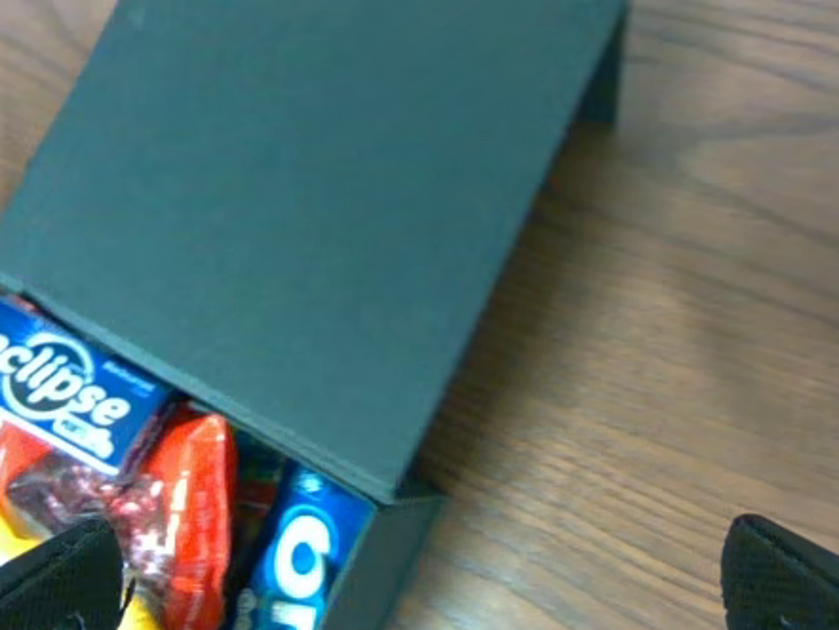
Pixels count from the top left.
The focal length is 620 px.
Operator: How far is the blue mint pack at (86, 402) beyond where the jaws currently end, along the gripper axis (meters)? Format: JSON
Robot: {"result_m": 0.120}
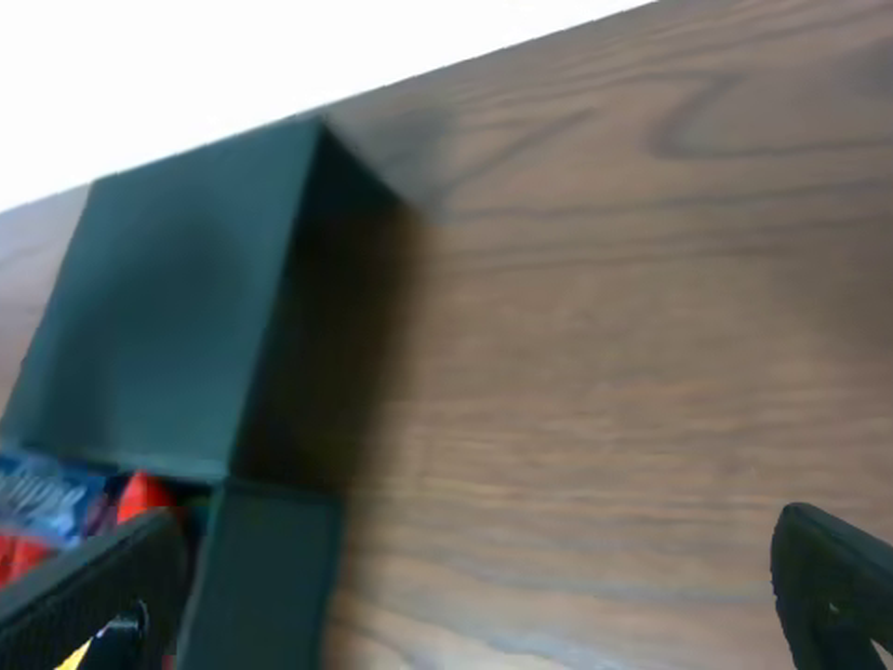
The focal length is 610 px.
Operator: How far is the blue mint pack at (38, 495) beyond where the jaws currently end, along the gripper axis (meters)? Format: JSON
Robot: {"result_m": 0.167}
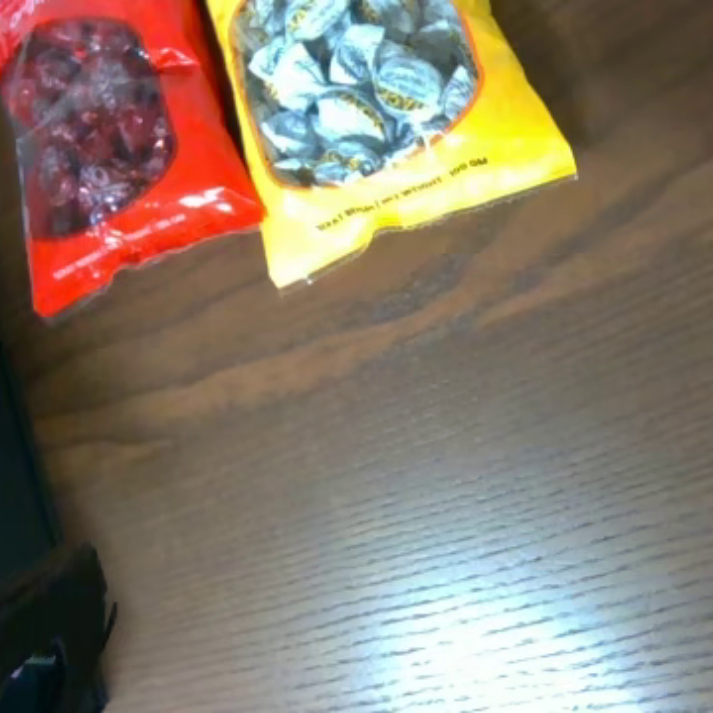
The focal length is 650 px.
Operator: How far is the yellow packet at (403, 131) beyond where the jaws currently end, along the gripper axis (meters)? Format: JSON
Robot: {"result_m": 0.140}
